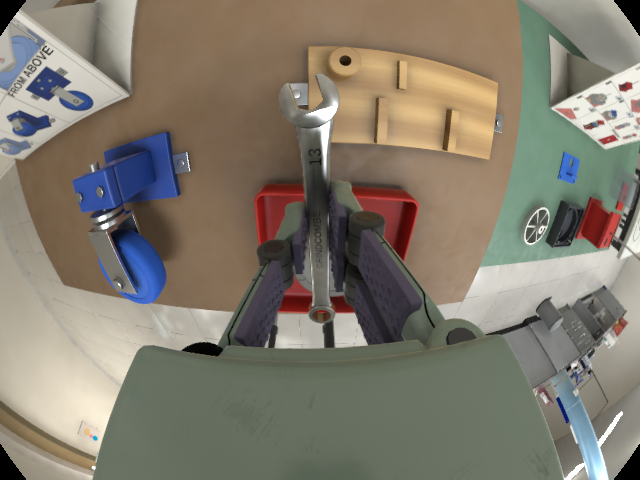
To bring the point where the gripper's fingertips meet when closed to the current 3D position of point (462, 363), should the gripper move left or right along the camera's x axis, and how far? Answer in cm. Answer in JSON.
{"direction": "right", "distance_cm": 2.7}

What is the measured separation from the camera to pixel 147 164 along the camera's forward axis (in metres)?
0.198

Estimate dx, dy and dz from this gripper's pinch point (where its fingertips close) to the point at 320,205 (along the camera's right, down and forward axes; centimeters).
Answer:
(0.1, -1.2, -0.3)

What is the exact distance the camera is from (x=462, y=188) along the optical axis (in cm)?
24.7

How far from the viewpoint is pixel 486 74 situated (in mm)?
168

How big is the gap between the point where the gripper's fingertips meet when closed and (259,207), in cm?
12.1

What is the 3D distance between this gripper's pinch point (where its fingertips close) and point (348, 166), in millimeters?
131

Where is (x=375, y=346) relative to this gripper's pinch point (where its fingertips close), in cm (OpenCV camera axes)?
(1.3, 3.0, -8.7)

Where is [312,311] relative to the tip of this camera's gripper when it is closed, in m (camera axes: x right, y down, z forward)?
(-0.005, 0.062, 0.041)

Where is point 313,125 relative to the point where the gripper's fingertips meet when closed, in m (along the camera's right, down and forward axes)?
(-0.002, -0.049, -0.027)

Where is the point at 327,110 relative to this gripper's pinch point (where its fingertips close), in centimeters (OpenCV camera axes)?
(0.5, -5.6, -3.2)

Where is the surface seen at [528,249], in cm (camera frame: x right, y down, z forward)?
(58.8, 2.7, 45.5)

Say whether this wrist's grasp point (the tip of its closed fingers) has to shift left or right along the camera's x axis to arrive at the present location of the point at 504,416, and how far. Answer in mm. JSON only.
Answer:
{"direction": "right", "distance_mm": 32}

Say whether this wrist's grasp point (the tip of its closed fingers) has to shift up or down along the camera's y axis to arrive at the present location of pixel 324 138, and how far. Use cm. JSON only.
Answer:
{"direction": "up", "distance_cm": 4.4}

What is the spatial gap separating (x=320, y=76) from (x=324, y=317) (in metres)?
0.168

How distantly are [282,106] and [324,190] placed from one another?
1.97 inches

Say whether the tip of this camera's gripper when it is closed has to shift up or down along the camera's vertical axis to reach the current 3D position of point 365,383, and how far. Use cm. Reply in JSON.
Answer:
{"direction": "down", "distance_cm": 3.1}

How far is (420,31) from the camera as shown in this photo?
151 millimetres

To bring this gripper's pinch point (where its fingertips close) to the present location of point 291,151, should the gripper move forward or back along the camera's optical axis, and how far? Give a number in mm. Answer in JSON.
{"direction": "forward", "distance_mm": 95}
